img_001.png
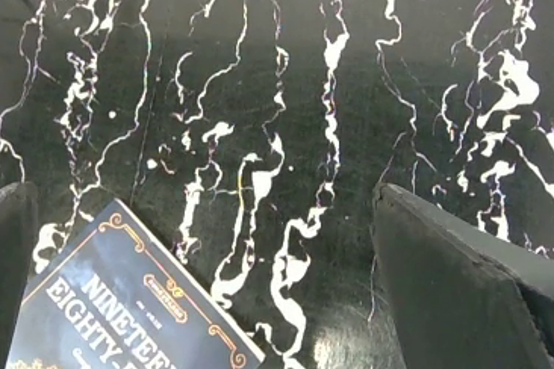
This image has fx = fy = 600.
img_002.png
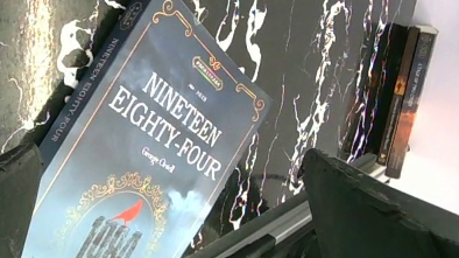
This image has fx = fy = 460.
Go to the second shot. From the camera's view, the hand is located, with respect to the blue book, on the right.
